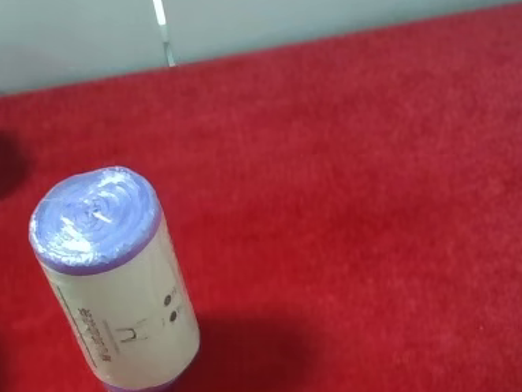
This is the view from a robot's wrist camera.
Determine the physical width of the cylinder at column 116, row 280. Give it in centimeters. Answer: 6.1 cm
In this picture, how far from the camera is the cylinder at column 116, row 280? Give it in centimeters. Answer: 38.4 cm
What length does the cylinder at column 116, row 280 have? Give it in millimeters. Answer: 122 mm
